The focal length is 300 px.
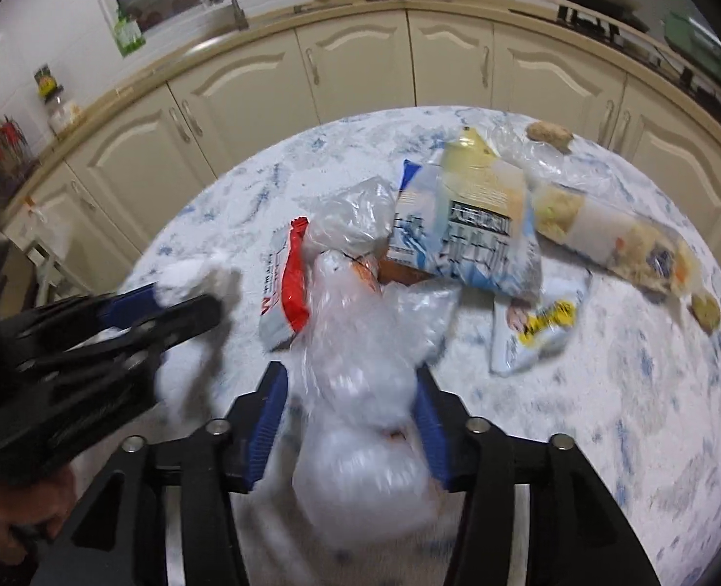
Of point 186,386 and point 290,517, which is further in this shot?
point 186,386

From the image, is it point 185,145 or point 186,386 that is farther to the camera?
point 185,145

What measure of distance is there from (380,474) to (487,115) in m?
0.315

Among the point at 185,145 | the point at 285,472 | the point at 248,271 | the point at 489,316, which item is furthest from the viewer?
the point at 185,145

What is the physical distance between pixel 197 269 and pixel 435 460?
0.463 feet

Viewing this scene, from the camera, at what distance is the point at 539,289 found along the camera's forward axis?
131 mm

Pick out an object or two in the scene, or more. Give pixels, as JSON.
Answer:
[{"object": "clear plastic bag", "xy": [356, 360]}]

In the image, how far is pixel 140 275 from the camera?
0.654 ft

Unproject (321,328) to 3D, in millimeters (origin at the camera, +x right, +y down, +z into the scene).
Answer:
(-15, 14, 118)

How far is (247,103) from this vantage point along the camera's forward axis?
2.617ft

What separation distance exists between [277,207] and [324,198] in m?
0.036

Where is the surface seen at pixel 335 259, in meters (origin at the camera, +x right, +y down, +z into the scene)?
(-0.011, -0.015, 0.137)

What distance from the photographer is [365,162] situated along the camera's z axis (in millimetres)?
227

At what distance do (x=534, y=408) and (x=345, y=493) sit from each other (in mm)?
93

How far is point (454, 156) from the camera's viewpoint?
12.4 centimetres

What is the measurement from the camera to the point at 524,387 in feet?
0.398

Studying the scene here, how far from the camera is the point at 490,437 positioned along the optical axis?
70mm

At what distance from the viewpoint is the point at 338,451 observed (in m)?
0.085
